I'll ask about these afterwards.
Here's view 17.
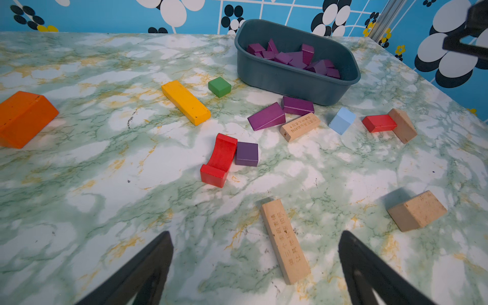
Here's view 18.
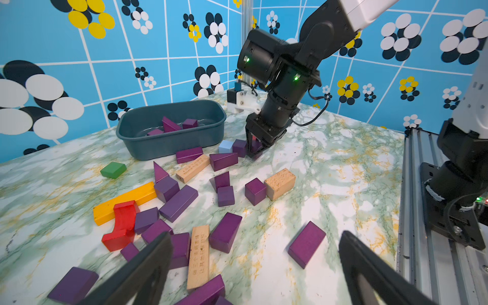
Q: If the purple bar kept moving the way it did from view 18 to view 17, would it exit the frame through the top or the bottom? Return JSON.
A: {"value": "the top"}
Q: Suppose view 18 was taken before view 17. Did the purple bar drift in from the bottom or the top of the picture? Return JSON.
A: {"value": "the bottom"}
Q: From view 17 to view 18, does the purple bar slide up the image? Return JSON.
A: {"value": "no"}
